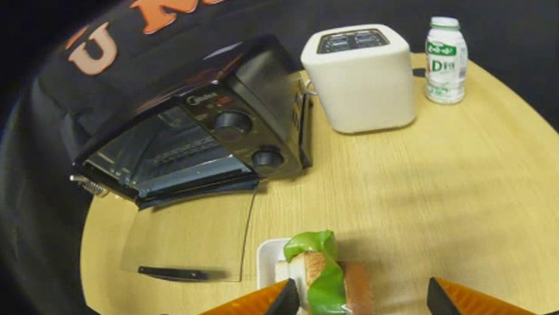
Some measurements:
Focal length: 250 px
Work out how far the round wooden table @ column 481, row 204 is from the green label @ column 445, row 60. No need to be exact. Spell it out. twenty-four centimetres
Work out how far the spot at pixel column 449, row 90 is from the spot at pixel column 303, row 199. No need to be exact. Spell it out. thirty centimetres
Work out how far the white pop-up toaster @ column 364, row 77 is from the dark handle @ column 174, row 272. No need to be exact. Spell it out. forty centimetres
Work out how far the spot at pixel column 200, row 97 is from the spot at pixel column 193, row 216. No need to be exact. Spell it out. twenty-five centimetres
